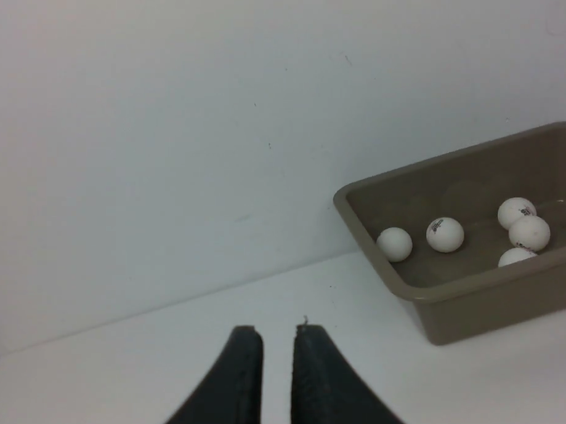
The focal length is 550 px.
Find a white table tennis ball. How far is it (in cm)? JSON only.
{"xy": [445, 231], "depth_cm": 61.3}
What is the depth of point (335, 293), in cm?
62.0
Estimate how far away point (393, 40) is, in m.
0.569
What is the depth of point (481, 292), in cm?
46.5
